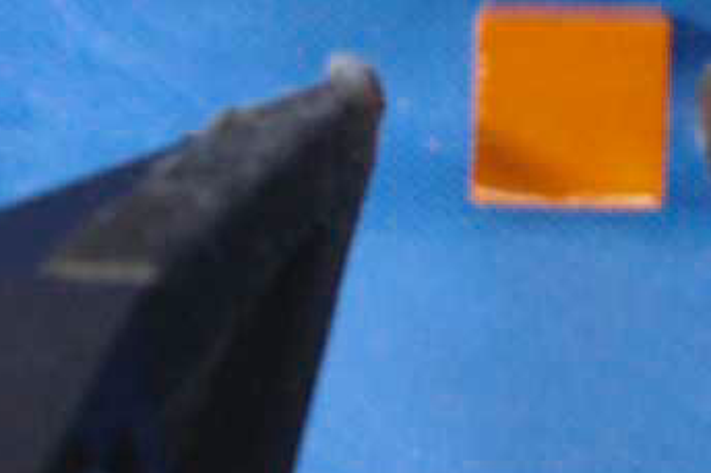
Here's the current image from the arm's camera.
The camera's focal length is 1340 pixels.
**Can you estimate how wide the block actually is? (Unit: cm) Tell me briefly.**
About 2.5 cm, judging by the image.

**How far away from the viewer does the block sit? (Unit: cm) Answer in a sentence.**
I'd say 17.7 cm.

